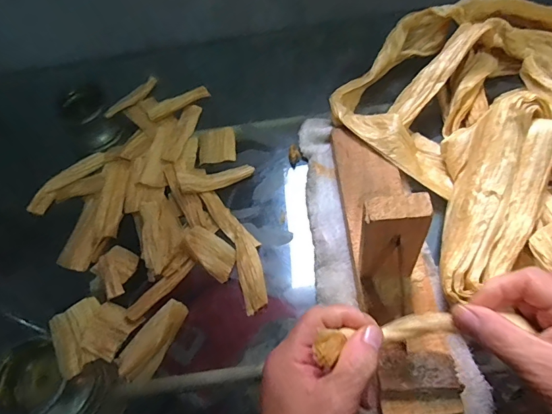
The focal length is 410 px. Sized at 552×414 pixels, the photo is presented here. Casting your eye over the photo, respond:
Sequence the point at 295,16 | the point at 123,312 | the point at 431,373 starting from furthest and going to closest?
the point at 295,16, the point at 123,312, the point at 431,373

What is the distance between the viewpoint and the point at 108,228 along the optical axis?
0.409 m

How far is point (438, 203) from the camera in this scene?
393mm

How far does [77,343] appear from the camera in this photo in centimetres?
35.7

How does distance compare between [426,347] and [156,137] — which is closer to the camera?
[426,347]

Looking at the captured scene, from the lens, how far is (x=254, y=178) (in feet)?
1.442

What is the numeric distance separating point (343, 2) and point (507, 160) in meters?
0.331

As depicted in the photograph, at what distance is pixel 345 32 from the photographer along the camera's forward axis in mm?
586

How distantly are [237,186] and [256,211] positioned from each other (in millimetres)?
38

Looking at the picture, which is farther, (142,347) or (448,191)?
(448,191)

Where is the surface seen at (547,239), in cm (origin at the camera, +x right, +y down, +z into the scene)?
(19.7, 2.3, 29.5)

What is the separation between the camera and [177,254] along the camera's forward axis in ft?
1.274

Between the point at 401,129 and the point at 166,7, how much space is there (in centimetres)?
35.6

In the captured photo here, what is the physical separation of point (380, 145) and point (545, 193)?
14.8 centimetres

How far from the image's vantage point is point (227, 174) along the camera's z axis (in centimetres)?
43.0

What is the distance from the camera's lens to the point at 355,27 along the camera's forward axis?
58.3 centimetres

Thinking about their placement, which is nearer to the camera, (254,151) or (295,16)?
(254,151)

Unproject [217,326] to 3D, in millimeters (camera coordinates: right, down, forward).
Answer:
(-88, 180, 614)

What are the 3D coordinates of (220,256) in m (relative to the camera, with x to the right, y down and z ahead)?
(-0.053, 0.047, 0.384)

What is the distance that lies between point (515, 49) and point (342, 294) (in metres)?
0.358

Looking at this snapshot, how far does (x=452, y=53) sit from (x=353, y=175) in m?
0.176

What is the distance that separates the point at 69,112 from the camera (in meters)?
0.531

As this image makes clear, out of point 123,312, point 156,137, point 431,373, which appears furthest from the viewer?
point 156,137
